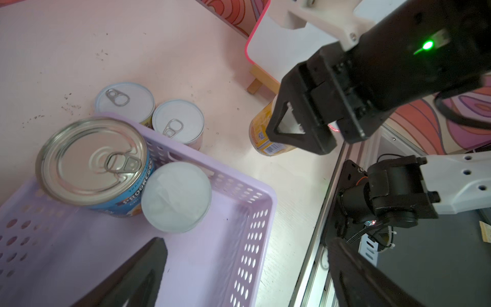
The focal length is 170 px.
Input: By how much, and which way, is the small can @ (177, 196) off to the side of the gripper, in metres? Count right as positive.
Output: -0.078
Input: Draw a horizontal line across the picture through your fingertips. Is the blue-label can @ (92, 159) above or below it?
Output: above
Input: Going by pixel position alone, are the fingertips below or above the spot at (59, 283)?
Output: above
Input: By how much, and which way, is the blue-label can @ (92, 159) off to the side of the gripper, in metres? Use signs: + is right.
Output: -0.149
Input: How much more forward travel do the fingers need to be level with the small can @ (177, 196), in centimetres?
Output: 8.9
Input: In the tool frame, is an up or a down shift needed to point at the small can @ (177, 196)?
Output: down
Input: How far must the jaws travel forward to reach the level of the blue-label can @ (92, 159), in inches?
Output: 3.2
